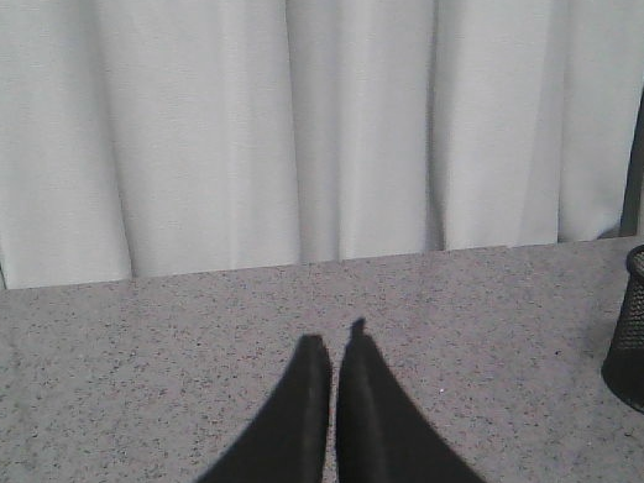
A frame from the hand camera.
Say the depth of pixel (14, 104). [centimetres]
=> 47.9 cm
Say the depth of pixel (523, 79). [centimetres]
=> 54.8 cm
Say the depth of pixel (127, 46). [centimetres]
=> 50.6 cm
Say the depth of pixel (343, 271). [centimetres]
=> 58.7 cm
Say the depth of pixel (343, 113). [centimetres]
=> 55.7 cm
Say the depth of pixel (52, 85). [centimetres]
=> 47.9 cm
